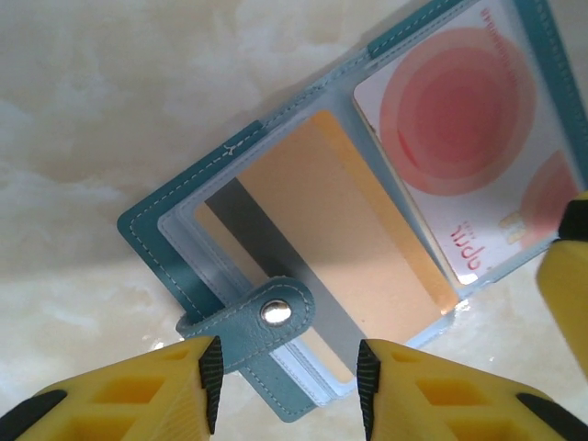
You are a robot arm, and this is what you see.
Query: What is the distance between the point at (394, 17) and the point at (75, 28), measured point to point, in millimeters? No need to be exact. Leave out the unit.
Result: 101
Query: how far between the point at (340, 407) and the point at (502, 335)
I need it in millimeters. No need to be exact. Leave out the unit.
Result: 77
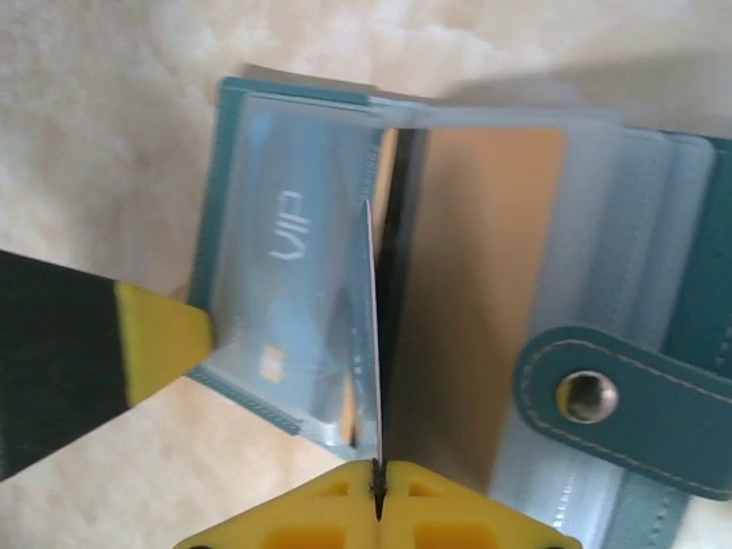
Query: What is the distance between the point at (301, 513) and the point at (574, 521), measured point to point, in millimeters? No need to be exact. Leave out the unit.
Result: 74
Query: how far between the point at (383, 483) and the point at (715, 37)
I need it in millimeters. No need to be exact. Leave out the unit.
Result: 104
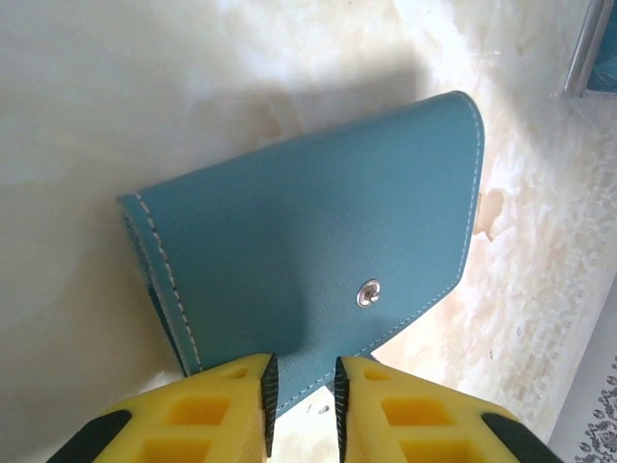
Query: What is the distance between the point at (411, 318) and the point at (372, 305), measured point to point, in millimeters? No need to be exact. Leave out the unit.
Result: 27
Query: how far between the point at (492, 256) and the point at (189, 277)
I need it in millimeters. No need to be exact. Leave out the unit.
Result: 196
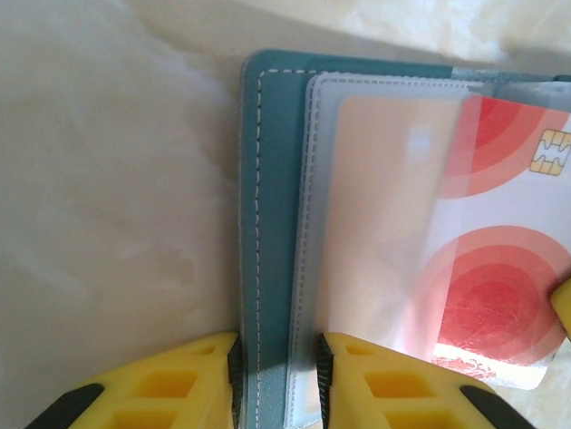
Query: What is the distance between the point at (235, 180) and the point at (178, 64), measured point to point, in millimeters? No need to be exact. Leave out the unit.
Result: 25
Query: how far between the point at (444, 282) and the point at (487, 300)
I need it in millimeters. No need to be exact. Leave out the unit.
Result: 16
